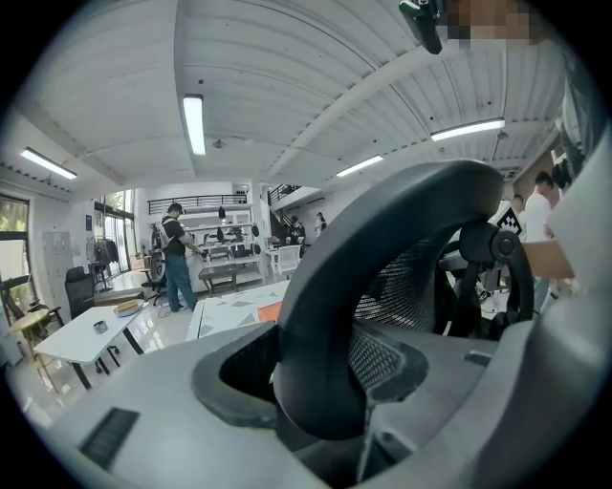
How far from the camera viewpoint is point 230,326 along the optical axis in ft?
1.653

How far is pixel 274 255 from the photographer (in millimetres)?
2988

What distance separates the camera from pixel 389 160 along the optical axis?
3.080 meters

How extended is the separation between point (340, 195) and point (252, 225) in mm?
3400

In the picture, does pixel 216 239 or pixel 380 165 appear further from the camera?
pixel 380 165

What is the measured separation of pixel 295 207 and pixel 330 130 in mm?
4107

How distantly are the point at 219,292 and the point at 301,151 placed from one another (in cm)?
312.5

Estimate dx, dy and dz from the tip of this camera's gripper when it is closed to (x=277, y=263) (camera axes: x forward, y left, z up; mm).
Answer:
(2630, 570, -268)

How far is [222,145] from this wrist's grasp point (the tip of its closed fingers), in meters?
2.549

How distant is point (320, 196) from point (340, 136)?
10.475 feet

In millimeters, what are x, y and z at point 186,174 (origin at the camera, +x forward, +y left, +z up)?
(2656, 2882, 1745)

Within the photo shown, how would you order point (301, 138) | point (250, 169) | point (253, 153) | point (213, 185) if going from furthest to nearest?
point (213, 185) > point (250, 169) > point (253, 153) > point (301, 138)

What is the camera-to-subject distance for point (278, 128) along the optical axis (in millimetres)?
1963

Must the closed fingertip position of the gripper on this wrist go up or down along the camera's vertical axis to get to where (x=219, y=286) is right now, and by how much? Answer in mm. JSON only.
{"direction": "down", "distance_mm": 638}

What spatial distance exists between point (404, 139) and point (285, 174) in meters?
3.111

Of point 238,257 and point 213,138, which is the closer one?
point 213,138

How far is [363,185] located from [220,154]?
427.6 cm

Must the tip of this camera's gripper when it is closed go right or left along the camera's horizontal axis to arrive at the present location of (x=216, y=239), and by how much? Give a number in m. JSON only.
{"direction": "left", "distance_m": 1.925}

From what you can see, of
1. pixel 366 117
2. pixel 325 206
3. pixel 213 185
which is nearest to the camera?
pixel 366 117

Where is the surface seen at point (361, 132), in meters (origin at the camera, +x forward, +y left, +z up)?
(2.102, -0.991, 2.067)

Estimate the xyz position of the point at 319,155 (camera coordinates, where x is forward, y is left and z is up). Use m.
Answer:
(2.879, -0.288, 2.036)

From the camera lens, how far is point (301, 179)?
4193 millimetres

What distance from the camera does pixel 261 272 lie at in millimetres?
3443

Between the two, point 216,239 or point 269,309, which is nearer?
point 269,309

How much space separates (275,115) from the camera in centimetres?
164.4

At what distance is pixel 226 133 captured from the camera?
1822 mm

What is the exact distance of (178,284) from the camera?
1.800 metres
